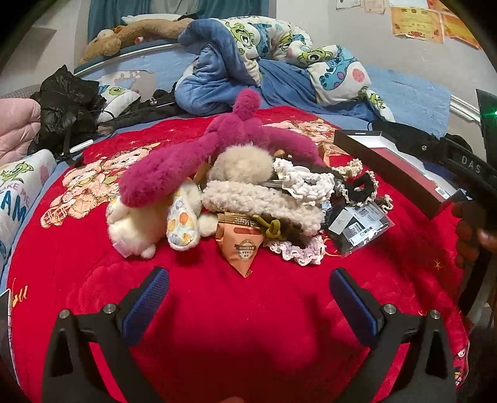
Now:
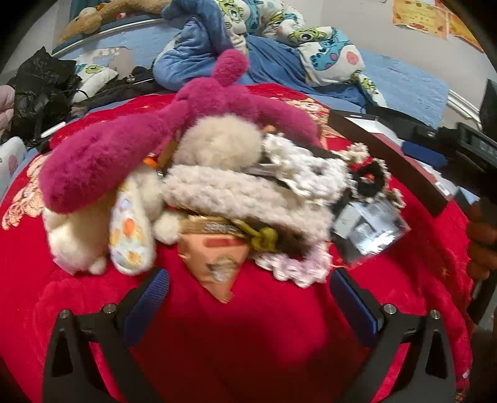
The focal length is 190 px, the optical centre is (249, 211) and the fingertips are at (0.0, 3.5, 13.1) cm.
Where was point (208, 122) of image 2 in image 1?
[234, 150]
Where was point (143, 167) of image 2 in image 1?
[188, 181]
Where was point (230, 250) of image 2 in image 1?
[251, 237]
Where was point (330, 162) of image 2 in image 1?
[322, 176]
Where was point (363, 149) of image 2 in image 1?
[358, 164]
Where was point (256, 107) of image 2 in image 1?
[269, 136]
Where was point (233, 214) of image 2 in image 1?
[253, 211]
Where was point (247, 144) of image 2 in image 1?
[262, 166]
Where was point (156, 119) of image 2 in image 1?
[197, 147]
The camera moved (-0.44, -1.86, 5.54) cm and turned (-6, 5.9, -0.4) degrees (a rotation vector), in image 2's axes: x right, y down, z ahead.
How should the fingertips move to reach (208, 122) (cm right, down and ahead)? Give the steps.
In image 1: (234, 150)
Lens distortion: small
With the camera's turn undone = (234, 150) rotated by (6, -5.9, 0.4) degrees = (214, 126)
Disparity in x = 214 - 208 = 6 px, too small to triangulate
Estimated depth: about 12.9 cm
Right of the camera: about -3.0 cm
Down from the camera: about -6.7 cm
From the fingertips = (right, down, depth) - fingertips = (-3.0, -6.7, 12.9) - (0.0, 3.5, 13.1) = (-3.0, -10.2, -0.2) cm
Would closing now pinch that exact spot? no
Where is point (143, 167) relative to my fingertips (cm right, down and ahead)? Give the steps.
In image 1: (188, 181)
Lens distortion: too large to triangulate
Estimated depth: about 11.7 cm
Right of the camera: about -7.5 cm
Down from the camera: about -3.2 cm
From the fingertips = (right, down, depth) - fingertips = (-7.5, -3.2, 11.7) - (0.0, 3.5, 13.1) = (-7.5, -6.7, -1.4) cm
Would closing now pinch that exact spot? no
